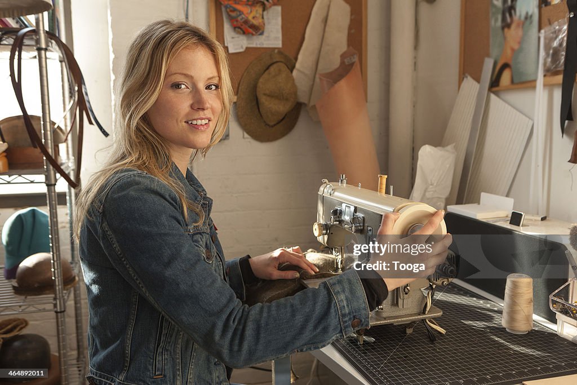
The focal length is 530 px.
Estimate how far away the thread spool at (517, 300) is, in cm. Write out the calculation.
Endpoints: (518, 273), (518, 334)
Actual size ≈ 17.3 cm
Size in the image = 334 − 273 = 61 px
Distance = focal length × actual size / size in the image = 530 × 17.3 / 61 = 150.3 cm
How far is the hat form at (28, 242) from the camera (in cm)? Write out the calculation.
Endpoints: (14, 212), (14, 279)
Actual size ≈ 27.7 cm
Size in the image = 279 − 212 = 67 px
Distance = focal length × actual size / size in the image = 530 × 27.7 / 67 = 219.1 cm
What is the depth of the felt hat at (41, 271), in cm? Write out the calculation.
Endpoints: (12, 286), (75, 276)
Actual size ≈ 25.5 cm
Size in the image = √((75 − 12)² + (286 − 276)²) = 64 px
Distance = focal length × actual size / size in the image = 530 × 25.5 / 64 = 211.2 cm
